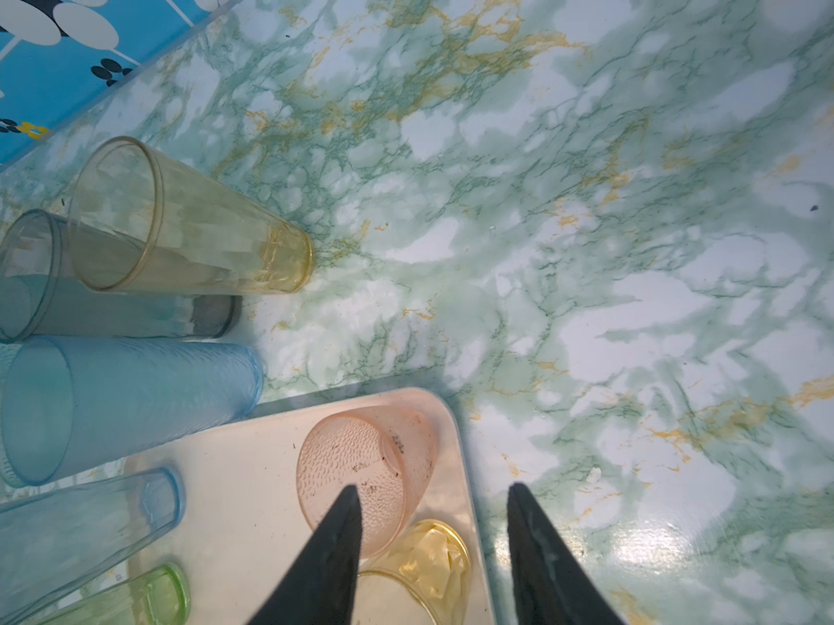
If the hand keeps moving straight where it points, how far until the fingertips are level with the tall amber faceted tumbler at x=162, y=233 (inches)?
5.0 in
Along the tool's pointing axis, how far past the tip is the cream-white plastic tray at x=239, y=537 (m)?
0.137 m
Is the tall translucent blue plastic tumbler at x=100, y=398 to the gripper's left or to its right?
left
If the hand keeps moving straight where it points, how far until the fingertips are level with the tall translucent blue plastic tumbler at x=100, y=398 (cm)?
10.4 cm
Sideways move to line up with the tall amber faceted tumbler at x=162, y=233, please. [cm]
left 14.6 cm
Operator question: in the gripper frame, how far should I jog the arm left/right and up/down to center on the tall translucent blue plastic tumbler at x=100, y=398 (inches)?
left 7.8 in, down 2.2 in
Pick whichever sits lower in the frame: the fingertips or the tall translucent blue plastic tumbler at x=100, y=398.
the fingertips
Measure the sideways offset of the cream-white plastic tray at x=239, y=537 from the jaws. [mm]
left 176 mm
